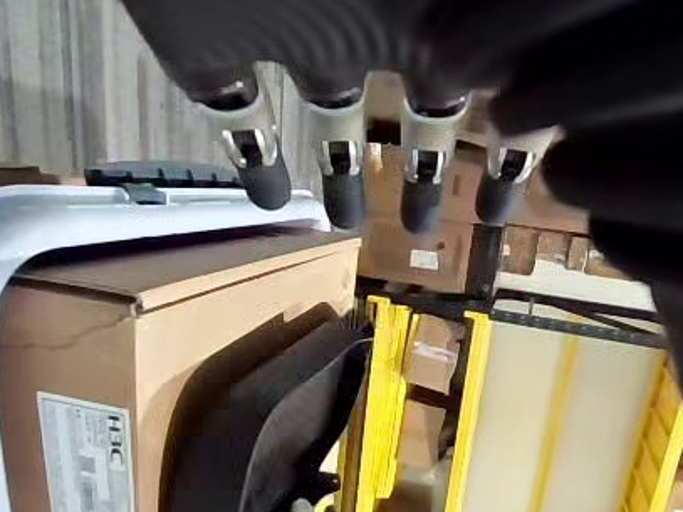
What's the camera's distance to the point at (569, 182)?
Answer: ~103 mm
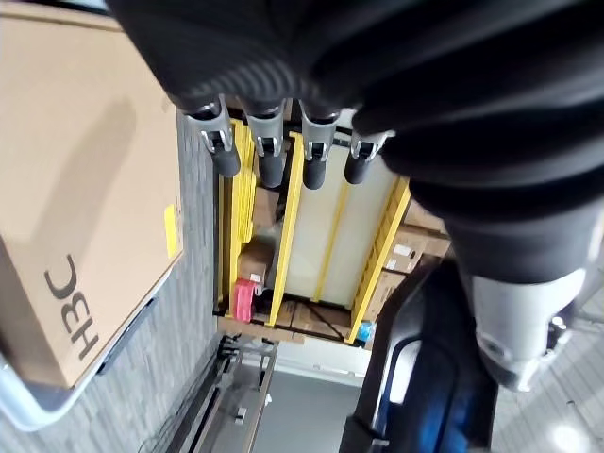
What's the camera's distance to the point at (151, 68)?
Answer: ~84 mm
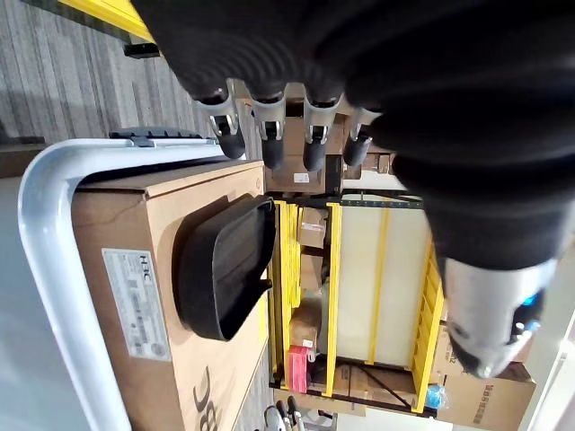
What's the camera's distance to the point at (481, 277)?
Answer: ~113 mm
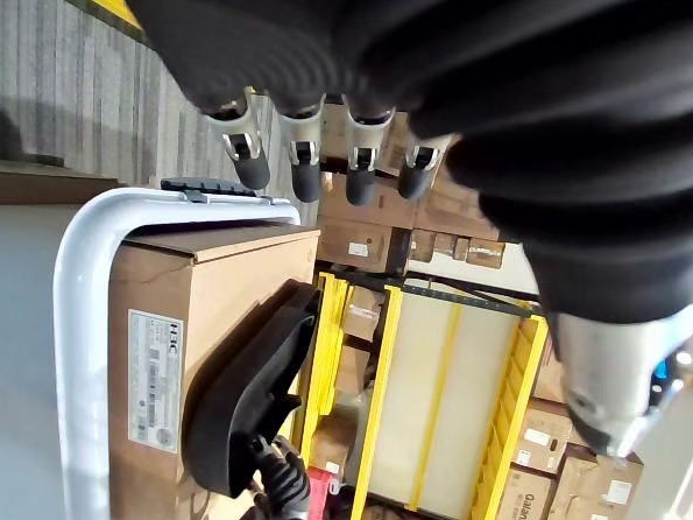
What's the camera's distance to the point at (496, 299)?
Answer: ~1576 mm
